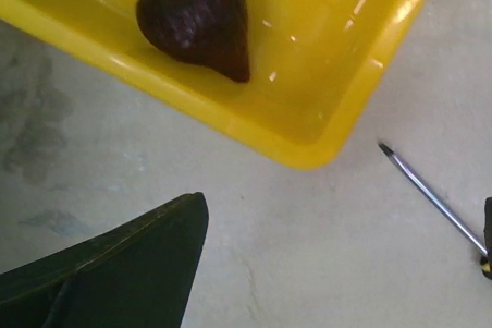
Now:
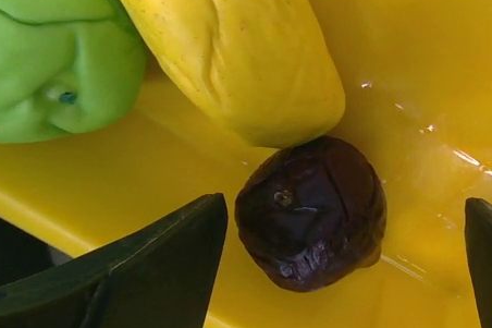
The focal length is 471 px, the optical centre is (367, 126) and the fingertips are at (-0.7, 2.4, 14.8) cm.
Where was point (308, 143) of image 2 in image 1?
out of view
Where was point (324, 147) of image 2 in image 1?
out of view
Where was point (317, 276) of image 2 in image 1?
[199, 30]
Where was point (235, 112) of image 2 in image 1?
out of view
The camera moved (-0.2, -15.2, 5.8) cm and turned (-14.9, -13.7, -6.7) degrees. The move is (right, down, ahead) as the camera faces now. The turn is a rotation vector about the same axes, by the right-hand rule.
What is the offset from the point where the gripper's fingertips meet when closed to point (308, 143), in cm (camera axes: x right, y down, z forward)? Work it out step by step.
Match in image 1: out of view, so can't triangulate
Estimated depth ≈ 15.5 cm
Right of the camera = (x - centre x) * depth / focal length = (308 - 367) * 15.5 / 471 = -1.9 cm
Down from the camera = (y - centre y) * depth / focal length = (143 - 126) * 15.5 / 471 = 0.6 cm
From the fingertips = (right, down, depth) - fingertips = (-1.9, 0.6, 15.5) - (-0.7, 2.4, 14.8) = (-1.2, -1.8, 0.7) cm
Would the fingertips close on that exact spot? no
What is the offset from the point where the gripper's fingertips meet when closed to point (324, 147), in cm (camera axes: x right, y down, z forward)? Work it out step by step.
Match in image 1: out of view, so can't triangulate
Estimated depth ≈ 15.5 cm
Right of the camera = (x - centre x) * depth / focal length = (324 - 367) * 15.5 / 471 = -1.4 cm
Down from the camera = (y - centre y) * depth / focal length = (147 - 126) * 15.5 / 471 = 0.7 cm
From the fingertips = (right, down, depth) - fingertips = (-1.4, 0.7, 15.5) - (-0.7, 2.4, 14.8) = (-0.7, -1.7, 0.7) cm
Would the fingertips close on that exact spot? no
